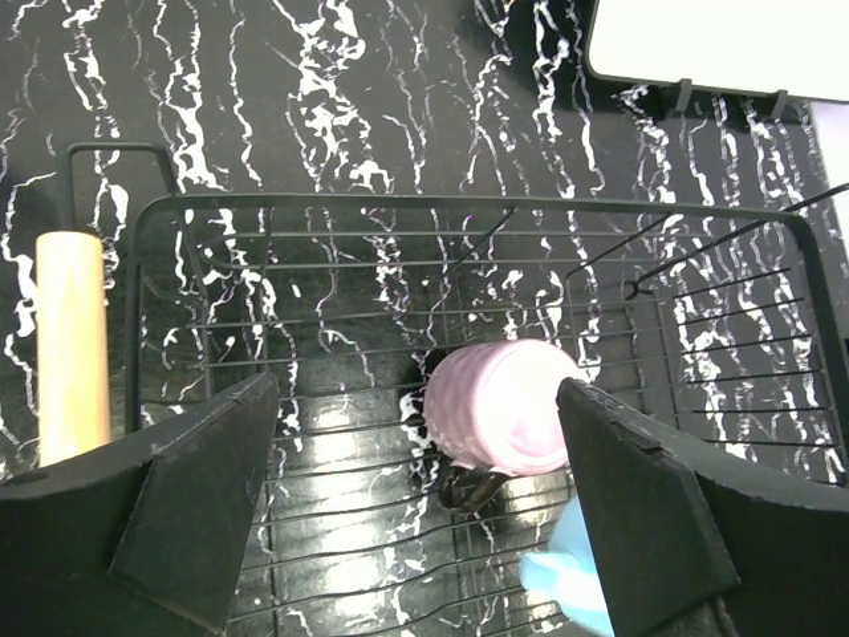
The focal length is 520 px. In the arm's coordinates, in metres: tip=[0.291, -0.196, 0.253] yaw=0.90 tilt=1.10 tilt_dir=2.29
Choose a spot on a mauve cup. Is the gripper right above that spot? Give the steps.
Mauve cup: at (491, 408)
Spot straight below the gripper: (307, 413)
Offset right in the image ≈ 0.091 m
Offset up in the image ≈ 0.003 m
Image right, in the arm's axes = (cos(yaw), sin(yaw)) = (cos(0.90), sin(0.90)) = (0.622, 0.783)
Image up, in the arm's axes = (-sin(yaw), cos(yaw)) = (-0.783, 0.622)
Move = offset right × image right + offset up × image up = 0.091 × (0.622, 0.783) + 0.003 × (-0.783, 0.622) = (0.054, 0.073) m
Target = tip + move = (0.291, -0.196) + (0.054, 0.073) = (0.345, -0.123) m
Distance to move = √(0.054² + 0.073²) = 0.091 m
Lined up (within 0.02 m)? 0.091 ≥ 0.02, so no
